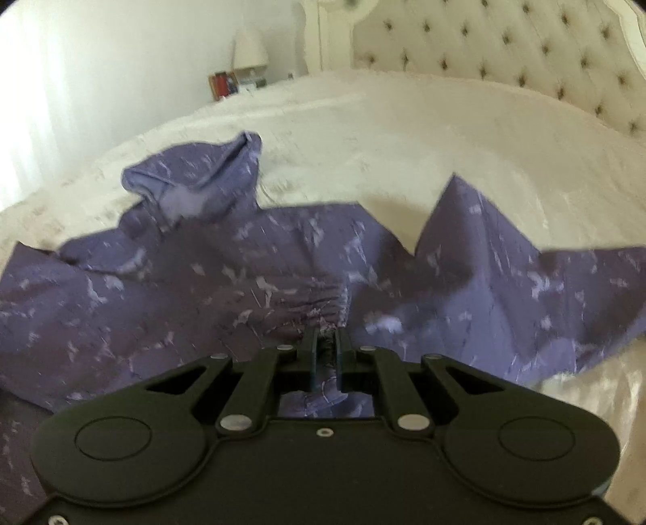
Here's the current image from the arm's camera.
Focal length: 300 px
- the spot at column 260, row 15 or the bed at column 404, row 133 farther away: the spot at column 260, row 15
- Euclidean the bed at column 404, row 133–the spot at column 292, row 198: 31 cm
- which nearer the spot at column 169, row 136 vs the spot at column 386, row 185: the spot at column 386, row 185
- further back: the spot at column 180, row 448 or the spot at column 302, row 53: the spot at column 302, row 53
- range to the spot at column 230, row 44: 126 cm
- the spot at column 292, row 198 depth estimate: 35 cm
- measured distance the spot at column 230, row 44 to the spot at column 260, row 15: 23 cm
